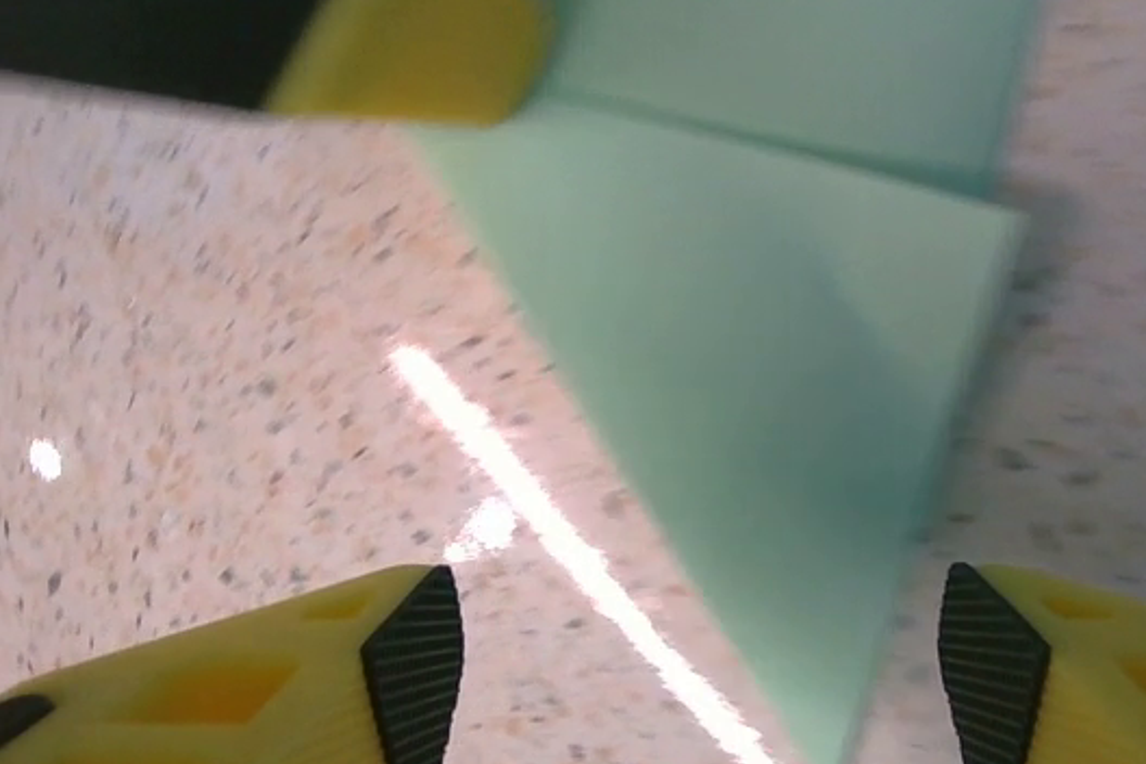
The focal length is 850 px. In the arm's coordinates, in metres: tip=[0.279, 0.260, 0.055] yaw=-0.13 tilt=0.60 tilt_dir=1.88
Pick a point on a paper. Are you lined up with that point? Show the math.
Paper: pixel (752, 350)
Going straight down, the gripper lands at: (782, 527)
Gap right in the picture ~ -0.005 m
Gap up in the picture ~ 0.029 m
Picture right, in the arm's axes = (cos(yaw), sin(yaw)) = (cos(-0.13), sin(-0.13)) = (0.992, -0.130)
Picture up, in the arm's axes = (-sin(yaw), cos(yaw)) = (0.130, 0.992)
Move = gap right * picture right + gap up * picture up = -0.005 * (0.992, -0.130) + 0.029 * (0.130, 0.992) = (-0.001, 0.029) m
New position = tip + move = (0.279, 0.260) + (-0.001, 0.029) = (0.278, 0.289) m
Length of the move = sqrt((-0.001)**2 + 0.029**2) = 0.029 m
Lined up (within 0.02 m)? 0.029 >= 0.02, so no
